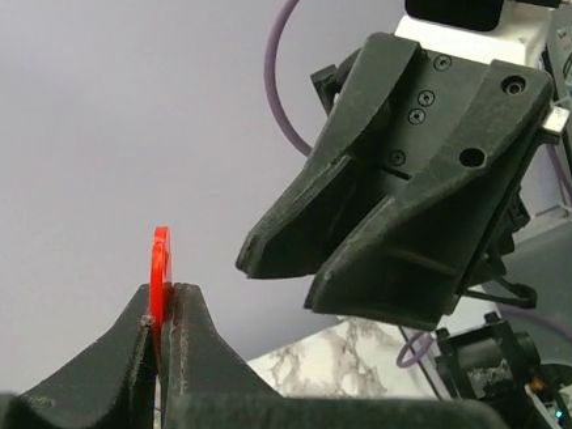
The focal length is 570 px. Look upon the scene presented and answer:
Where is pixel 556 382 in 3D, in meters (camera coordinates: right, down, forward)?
(0.287, 0.182, 0.658)

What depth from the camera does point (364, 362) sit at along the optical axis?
79.4cm

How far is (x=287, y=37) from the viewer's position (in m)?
0.739

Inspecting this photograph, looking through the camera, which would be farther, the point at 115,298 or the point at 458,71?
the point at 115,298

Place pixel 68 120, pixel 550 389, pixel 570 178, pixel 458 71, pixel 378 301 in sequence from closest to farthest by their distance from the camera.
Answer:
1. pixel 378 301
2. pixel 458 71
3. pixel 550 389
4. pixel 68 120
5. pixel 570 178

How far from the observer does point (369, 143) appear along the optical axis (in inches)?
9.07

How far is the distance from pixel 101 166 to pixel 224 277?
0.253 meters

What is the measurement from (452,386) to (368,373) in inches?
8.17

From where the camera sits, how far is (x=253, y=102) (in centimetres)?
76.3

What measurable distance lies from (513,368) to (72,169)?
57.8cm

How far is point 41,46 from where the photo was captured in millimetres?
682

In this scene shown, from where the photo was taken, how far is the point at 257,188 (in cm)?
81.6

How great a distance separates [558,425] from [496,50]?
1.659 feet

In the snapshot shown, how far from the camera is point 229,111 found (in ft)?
2.499

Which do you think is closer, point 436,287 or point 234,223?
point 436,287

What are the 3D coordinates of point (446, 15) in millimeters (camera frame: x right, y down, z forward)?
(65, -82, 248)

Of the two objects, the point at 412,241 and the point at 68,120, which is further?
the point at 68,120

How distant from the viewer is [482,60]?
24.1cm

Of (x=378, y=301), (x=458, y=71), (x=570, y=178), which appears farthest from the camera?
(x=570, y=178)

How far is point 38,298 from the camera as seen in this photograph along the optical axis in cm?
82.8

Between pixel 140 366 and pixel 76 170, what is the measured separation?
723mm

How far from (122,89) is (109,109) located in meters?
0.032

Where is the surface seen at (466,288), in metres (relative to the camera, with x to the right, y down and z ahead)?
(0.068, 0.029, 0.231)
